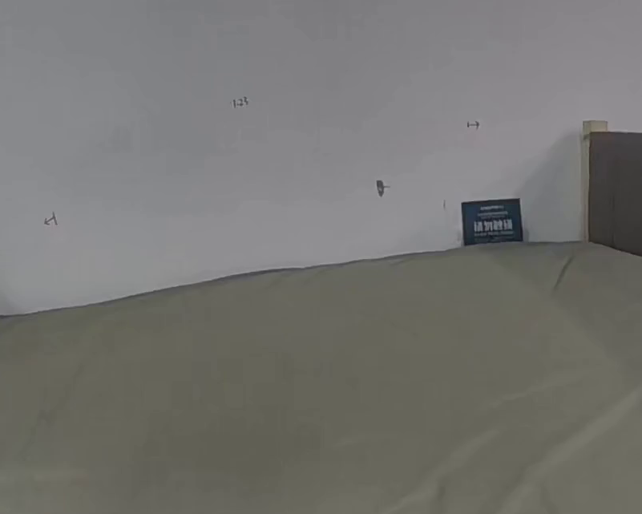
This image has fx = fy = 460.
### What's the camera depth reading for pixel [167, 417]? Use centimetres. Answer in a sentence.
It's roughly 54 cm from the lens.

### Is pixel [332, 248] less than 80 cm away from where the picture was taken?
No

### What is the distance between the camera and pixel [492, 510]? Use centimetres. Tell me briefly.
About 32 cm.

